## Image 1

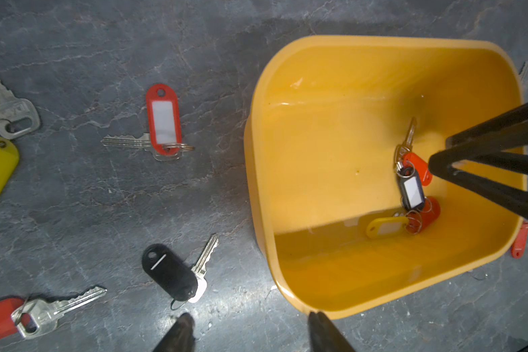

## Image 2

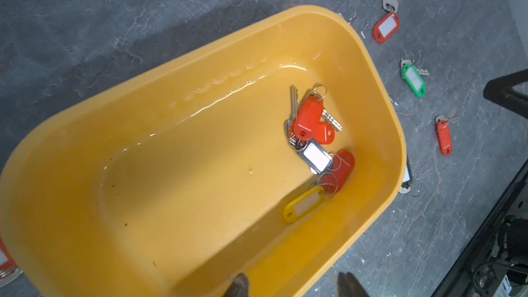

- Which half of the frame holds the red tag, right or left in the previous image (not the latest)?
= left
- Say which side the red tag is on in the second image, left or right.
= right
